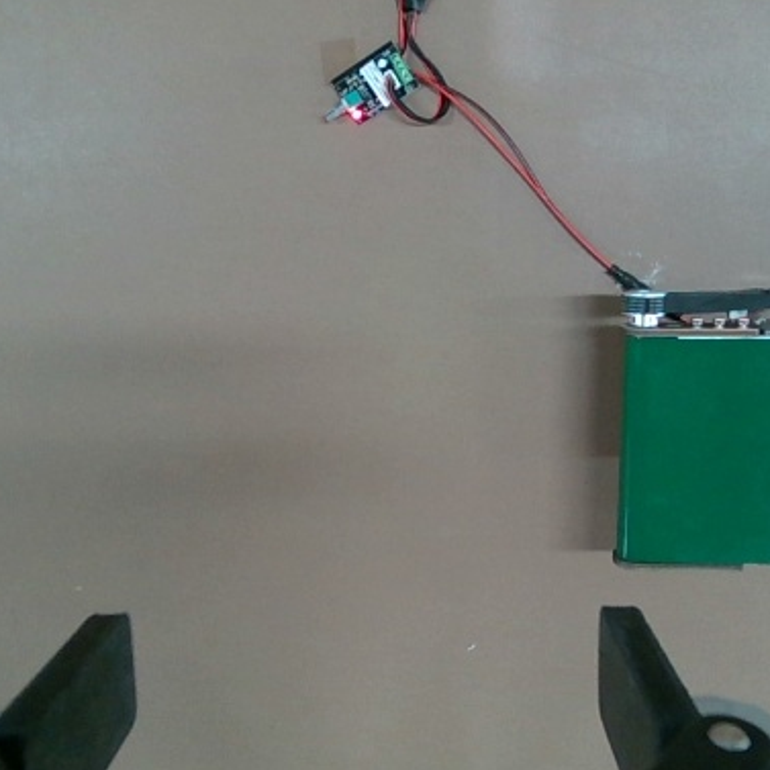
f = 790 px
Q1. Does the TCP fall short of the small circuit board seen at (380,76) after 70 centimeters along its heading?
A1. nope

